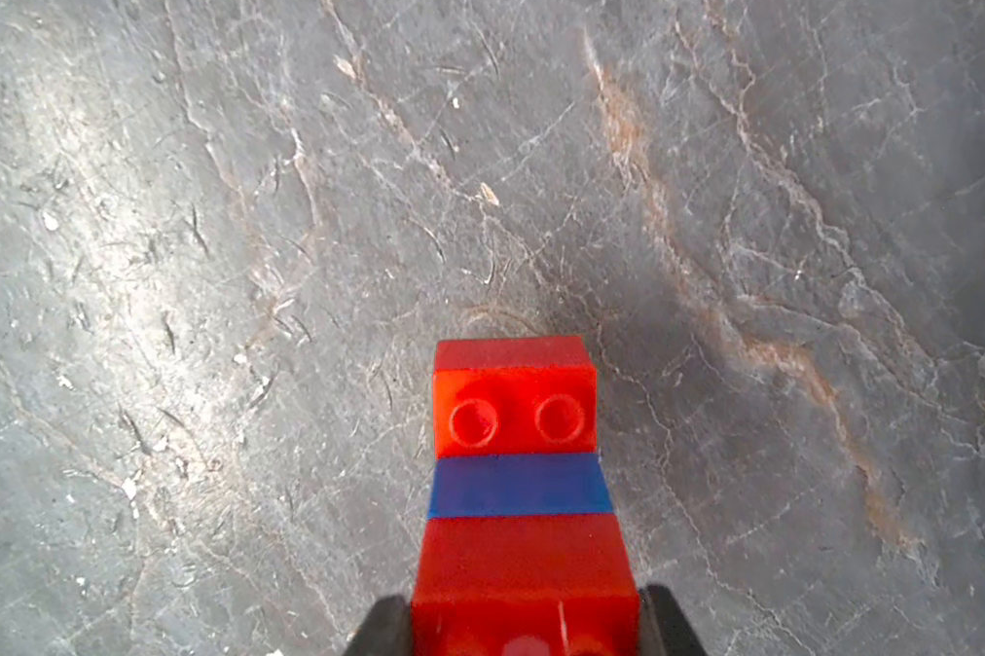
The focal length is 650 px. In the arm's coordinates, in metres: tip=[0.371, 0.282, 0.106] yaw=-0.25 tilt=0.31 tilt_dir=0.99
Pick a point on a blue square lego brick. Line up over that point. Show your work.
Blue square lego brick: pixel (479, 486)
Going straight down, the gripper lands at: (524, 652)
Gap right in the image ≈ -0.006 m
Gap up in the image ≈ 0.014 m
Image right, in the arm's axes = (cos(yaw), sin(yaw)) = (cos(-0.25), sin(-0.25)) = (0.969, -0.247)
Image up, in the arm's axes = (-sin(yaw), cos(yaw)) = (0.247, 0.969)
Move = gap right × image right + gap up × image up = -0.006 × (0.969, -0.247) + 0.014 × (0.247, 0.969) = (-0.002, 0.015) m
Target = tip + move = (0.371, 0.282) + (-0.002, 0.015) = (0.369, 0.297) m
Distance to move = √((-0.002)² + 0.015²) = 0.015 m
Lined up before the move (within 0.02 m)? 0.015 < 0.02, so yes
